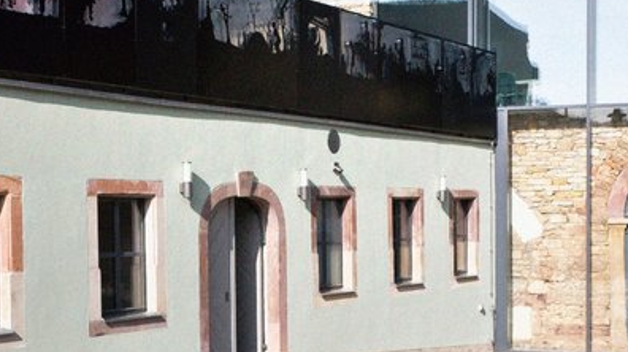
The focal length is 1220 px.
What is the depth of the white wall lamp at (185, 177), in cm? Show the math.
Endpoints: (188, 161), (185, 199)
Real size ≈ 37.1 cm
Size in pixels = √((188 − 185)² + (199 − 161)²) = 38 px
Distance from the camera = focal length × real size / size in pixels = 1220 × 37.1 / 38 = 1191.1 cm
